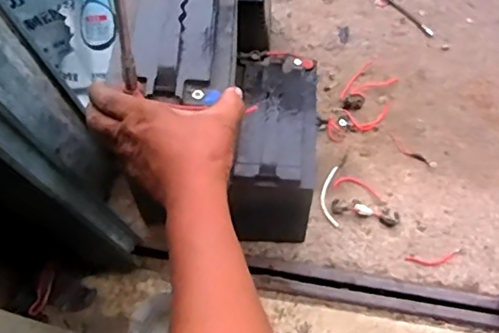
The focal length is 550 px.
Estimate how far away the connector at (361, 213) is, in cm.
84.4
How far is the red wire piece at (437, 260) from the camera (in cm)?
82.1
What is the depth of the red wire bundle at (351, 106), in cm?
98.1
